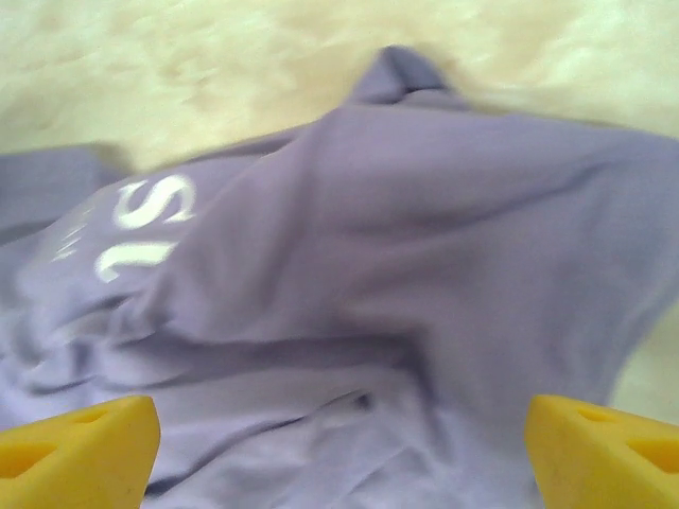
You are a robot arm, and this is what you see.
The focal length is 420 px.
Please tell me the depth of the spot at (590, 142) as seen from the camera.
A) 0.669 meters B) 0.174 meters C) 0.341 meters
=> B) 0.174 meters
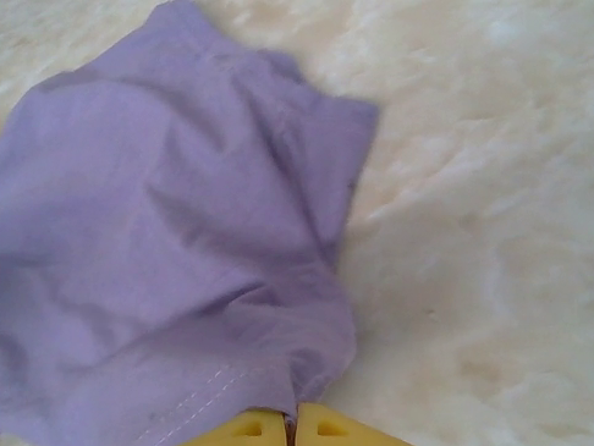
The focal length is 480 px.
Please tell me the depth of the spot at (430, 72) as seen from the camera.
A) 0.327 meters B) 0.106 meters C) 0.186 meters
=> A) 0.327 meters
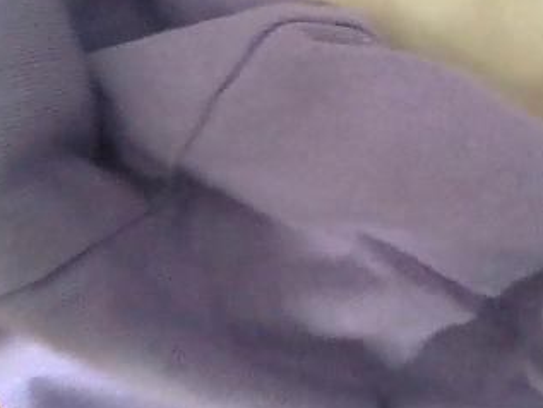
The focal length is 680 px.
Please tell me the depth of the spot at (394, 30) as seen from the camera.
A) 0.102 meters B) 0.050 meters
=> A) 0.102 meters
